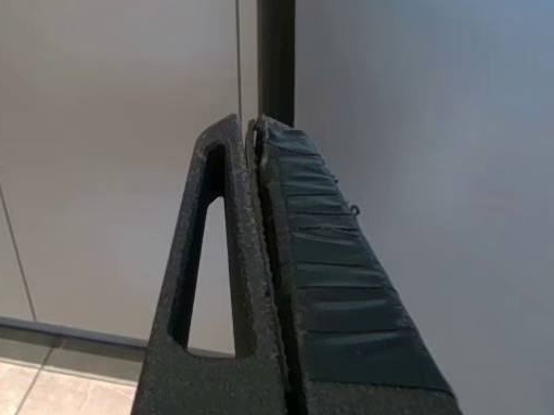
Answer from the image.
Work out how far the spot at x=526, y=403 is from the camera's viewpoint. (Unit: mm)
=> 768 mm
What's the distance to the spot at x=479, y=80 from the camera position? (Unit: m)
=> 0.558 m
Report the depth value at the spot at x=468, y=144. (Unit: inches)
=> 23.4 in
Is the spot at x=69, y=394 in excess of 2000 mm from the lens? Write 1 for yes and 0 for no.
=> 0
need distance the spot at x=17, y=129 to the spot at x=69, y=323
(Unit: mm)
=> 314 mm
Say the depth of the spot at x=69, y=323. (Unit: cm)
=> 95.1 cm
